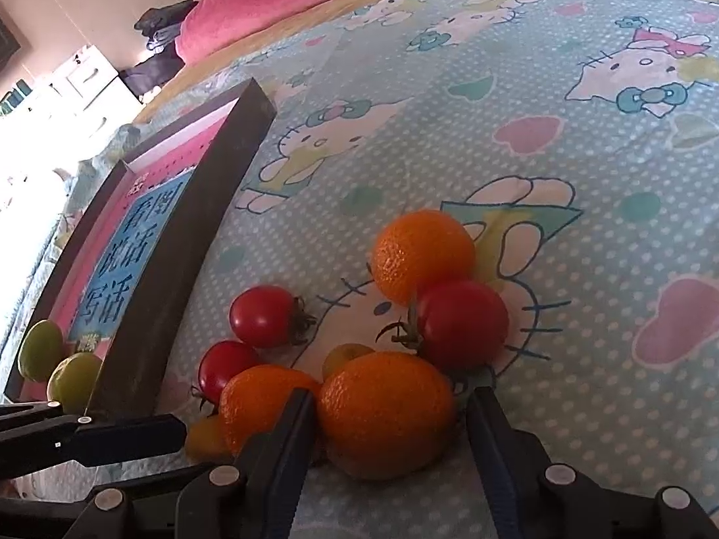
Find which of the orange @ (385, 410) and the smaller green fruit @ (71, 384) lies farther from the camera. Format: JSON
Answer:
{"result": "smaller green fruit"}
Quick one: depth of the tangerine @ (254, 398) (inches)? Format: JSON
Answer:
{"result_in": 5.0}
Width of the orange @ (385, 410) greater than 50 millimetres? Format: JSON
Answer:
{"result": false}
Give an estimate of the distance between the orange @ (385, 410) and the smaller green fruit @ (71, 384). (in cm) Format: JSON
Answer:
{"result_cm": 17.5}
